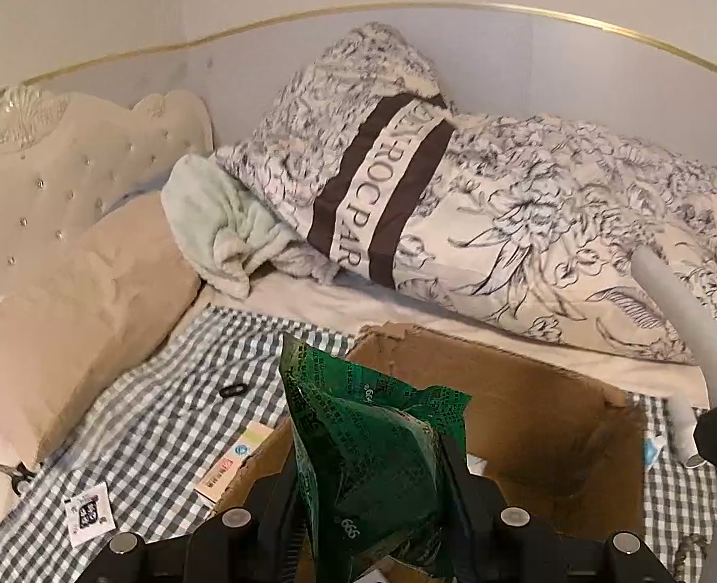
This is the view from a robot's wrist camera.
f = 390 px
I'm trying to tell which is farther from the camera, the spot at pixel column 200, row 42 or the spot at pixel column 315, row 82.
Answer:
the spot at pixel column 200, row 42
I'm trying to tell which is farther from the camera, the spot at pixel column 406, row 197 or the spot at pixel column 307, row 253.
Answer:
the spot at pixel column 307, row 253
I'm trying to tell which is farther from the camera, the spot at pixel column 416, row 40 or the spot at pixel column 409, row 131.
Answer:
the spot at pixel column 416, row 40
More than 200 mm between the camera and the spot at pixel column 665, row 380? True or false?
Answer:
true
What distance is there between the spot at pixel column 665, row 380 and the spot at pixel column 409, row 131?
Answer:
about 519 mm
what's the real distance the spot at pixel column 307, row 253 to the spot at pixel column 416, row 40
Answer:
about 879 mm
